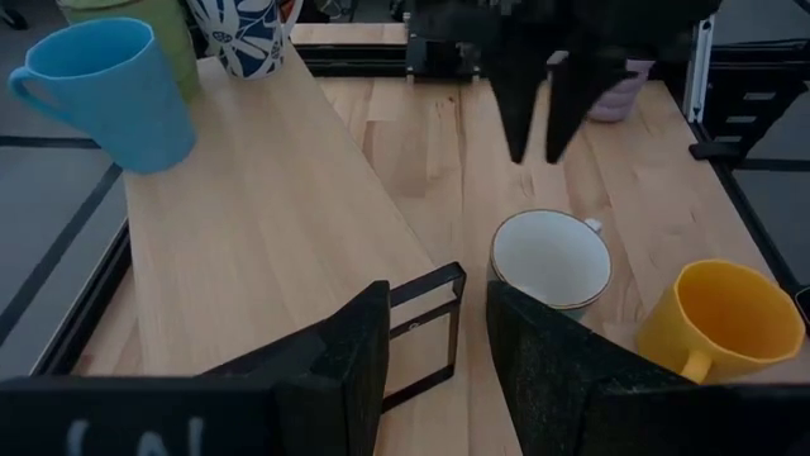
> If this photo were flipped top-to-bottom, which side of the blue mug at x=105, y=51 would the handle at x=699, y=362 be on: right or left? Return JSON.
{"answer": "right"}
> If someone meant to list the handle and the blue mug from left to right but mistakenly went right to left, which would they name first, the handle or the blue mug? Return JSON.
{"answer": "the handle"}
> A curtain is lowered over the photo from its top edge. Which of the handle or the blue mug gets covered first? Return JSON.
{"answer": "the blue mug"}
